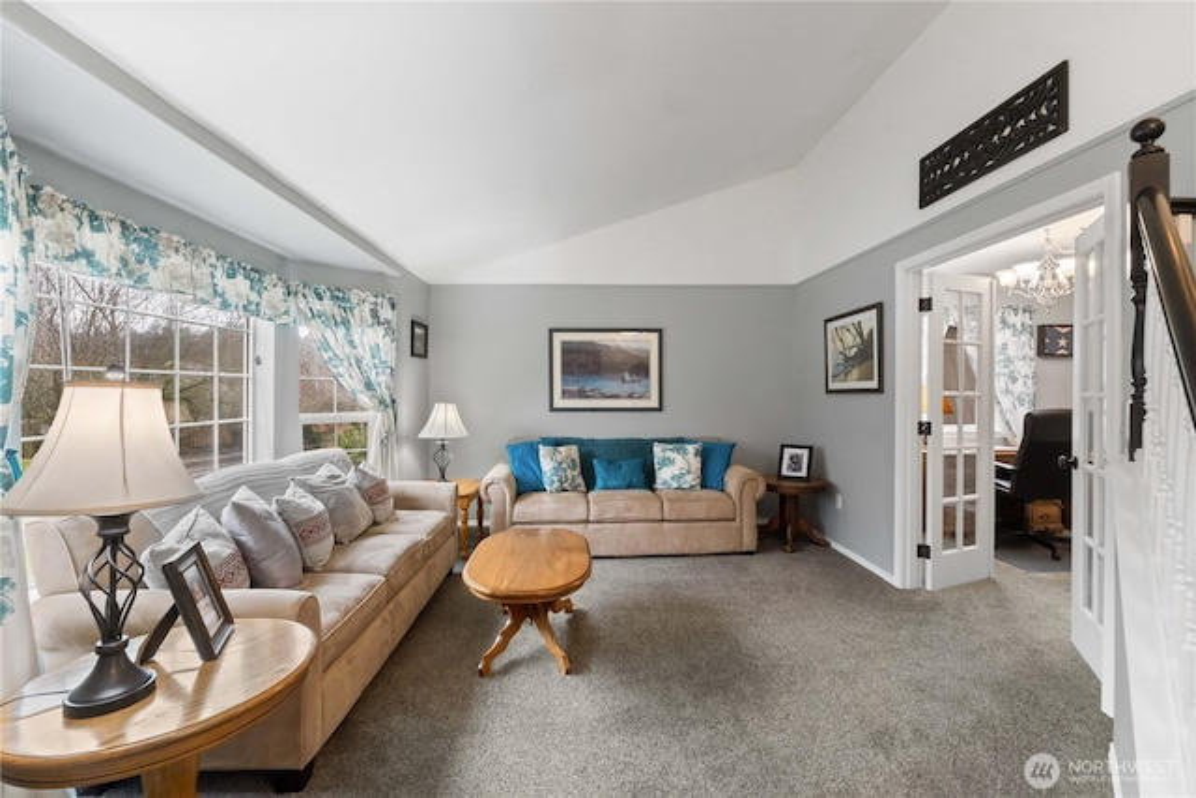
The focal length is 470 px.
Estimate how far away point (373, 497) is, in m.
2.791
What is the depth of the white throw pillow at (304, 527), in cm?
209.7
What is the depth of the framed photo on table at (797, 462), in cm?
391.8
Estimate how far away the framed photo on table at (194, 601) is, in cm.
126.9
